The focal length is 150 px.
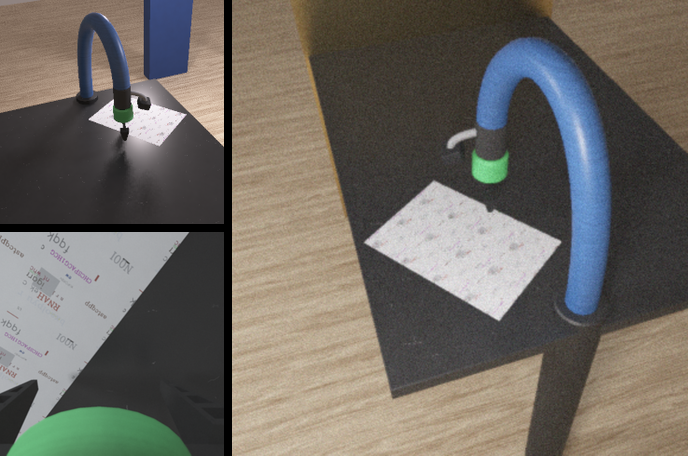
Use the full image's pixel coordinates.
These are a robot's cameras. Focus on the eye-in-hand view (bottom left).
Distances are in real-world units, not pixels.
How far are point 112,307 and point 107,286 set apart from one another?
0.015 meters

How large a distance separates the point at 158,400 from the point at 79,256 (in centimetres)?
13.5

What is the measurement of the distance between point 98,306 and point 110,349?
0.035m

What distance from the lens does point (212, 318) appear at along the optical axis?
0.402 feet

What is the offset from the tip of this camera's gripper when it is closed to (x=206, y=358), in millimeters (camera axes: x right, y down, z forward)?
(88, -18, 22)

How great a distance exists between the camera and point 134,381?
0.134 meters

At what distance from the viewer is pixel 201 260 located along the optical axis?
0.109 meters

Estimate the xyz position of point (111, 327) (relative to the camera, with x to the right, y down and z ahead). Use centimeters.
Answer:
(-0.1, -1.3, 11.7)

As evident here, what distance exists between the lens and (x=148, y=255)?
0.104 m

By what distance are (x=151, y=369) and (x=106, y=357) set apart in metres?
0.040

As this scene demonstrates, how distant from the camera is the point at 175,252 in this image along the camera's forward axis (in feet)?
0.346

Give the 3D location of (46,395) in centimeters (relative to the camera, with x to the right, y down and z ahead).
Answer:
(-5.9, 4.6, 13.0)

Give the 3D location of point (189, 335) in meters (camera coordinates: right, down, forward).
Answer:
(0.061, -0.007, 0.125)

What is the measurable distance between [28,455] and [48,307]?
0.313 feet

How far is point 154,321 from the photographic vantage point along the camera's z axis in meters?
0.119

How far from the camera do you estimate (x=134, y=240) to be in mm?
100

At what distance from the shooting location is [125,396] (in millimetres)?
138

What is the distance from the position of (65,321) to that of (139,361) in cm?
6.9

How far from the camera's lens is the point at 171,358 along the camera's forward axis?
0.130 metres
